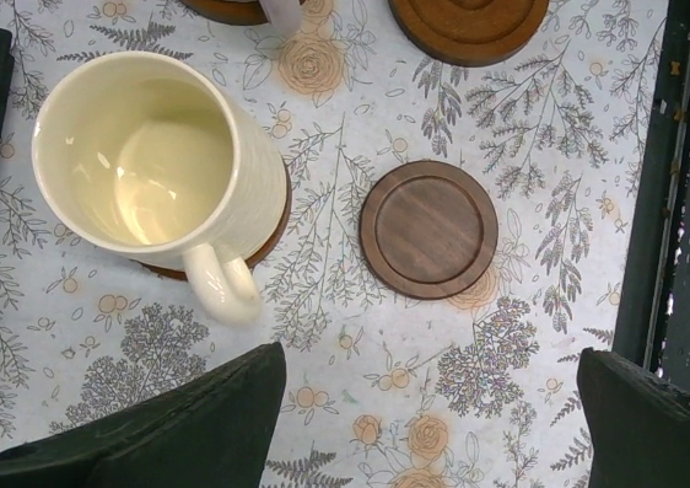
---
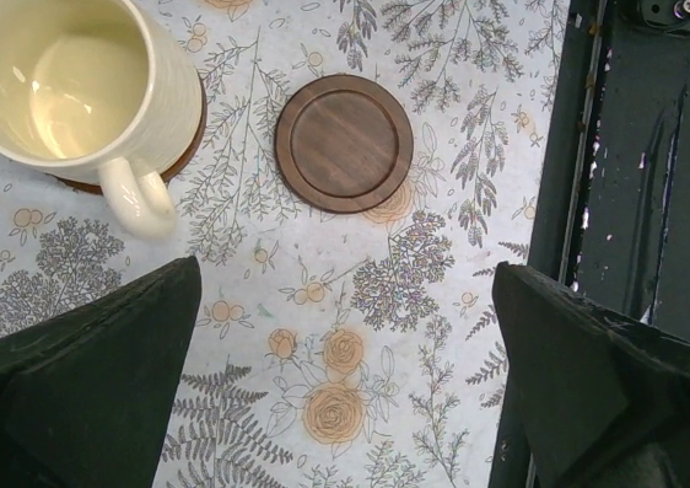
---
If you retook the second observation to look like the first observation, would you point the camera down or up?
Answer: Up.
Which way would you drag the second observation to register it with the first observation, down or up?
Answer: Down.
